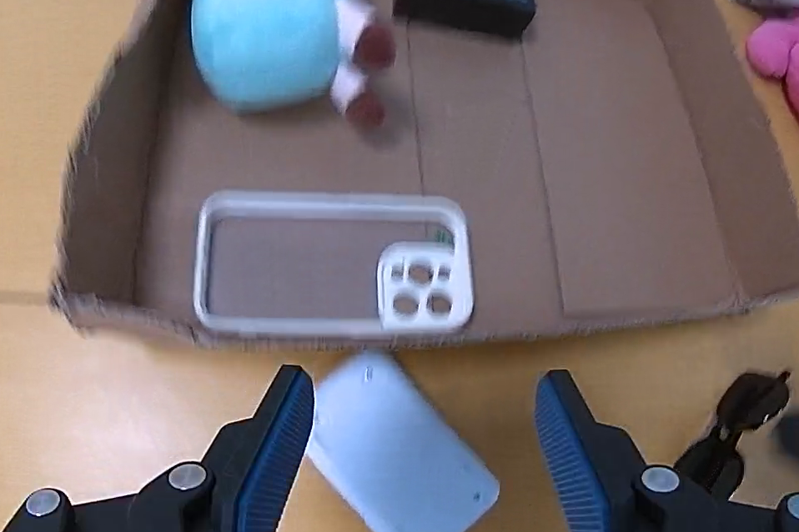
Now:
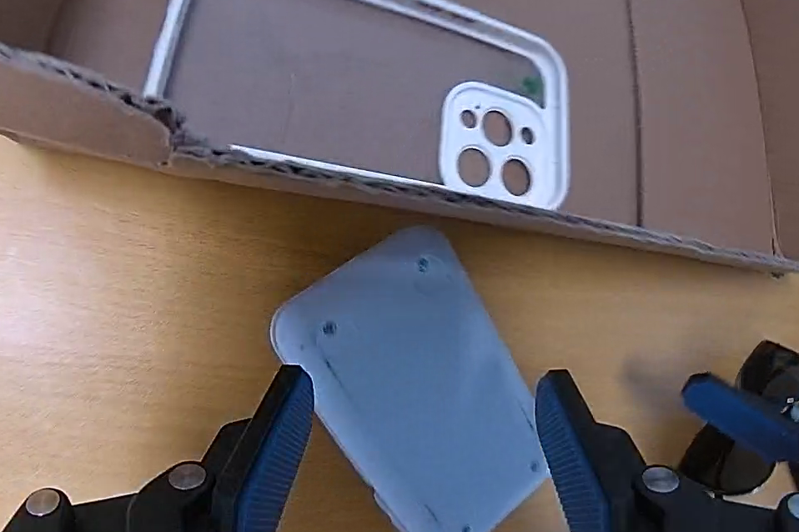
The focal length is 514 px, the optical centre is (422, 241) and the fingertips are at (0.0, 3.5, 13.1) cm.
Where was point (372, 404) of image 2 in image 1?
[352, 466]
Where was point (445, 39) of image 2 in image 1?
[374, 222]
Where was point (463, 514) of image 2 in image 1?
out of view
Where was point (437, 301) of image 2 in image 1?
[387, 397]
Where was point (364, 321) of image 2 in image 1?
[339, 414]
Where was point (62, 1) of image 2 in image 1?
[135, 250]
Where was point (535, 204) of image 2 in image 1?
[453, 320]
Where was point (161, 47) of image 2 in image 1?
[197, 271]
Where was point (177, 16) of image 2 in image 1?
[202, 250]
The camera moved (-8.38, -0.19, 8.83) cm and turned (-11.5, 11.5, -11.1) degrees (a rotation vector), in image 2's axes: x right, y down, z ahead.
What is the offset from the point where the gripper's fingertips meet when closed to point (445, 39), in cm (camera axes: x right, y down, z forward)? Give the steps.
Match in image 1: (374, 222)
Lens distortion: small
Corrected for the turn = (374, 222) rotated by (11.5, -11.5, 11.1) degrees = (279, 94)
Parallax in x = 279 - 445 = -166 px
Pixels from centre = 279 - 422 = -143 px
Depth = (focal length · move right - pixels from centre · move ahead) / parallax = (514 · (-8.38) - (-143) · 8.83) / (-166) = (-4307.32 - (-1262.69)) / (-166) = -3044.63 / (-166) = 18.3 cm
Right of the camera ≈ 0.9 cm
Down from the camera ≈ -7.7 cm
Offset = (right, down, depth) - fingertips = (0.9, -7.7, 18.3) - (0.0, 3.5, 13.1) = (0.9, -11.2, 5.2) cm
Between the fingers? no
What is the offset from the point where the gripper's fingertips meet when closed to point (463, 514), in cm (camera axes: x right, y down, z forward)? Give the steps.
Match in image 1: out of view, so can't triangulate
Depth by eye ≈ 15.1 cm
Right of the camera ≈ 1.3 cm
Down from the camera ≈ 9.0 cm
Offset = (right, down, depth) - fingertips = (1.3, 9.0, 15.1) - (0.0, 3.5, 13.1) = (1.3, 5.5, 2.0) cm
Between the fingers? no
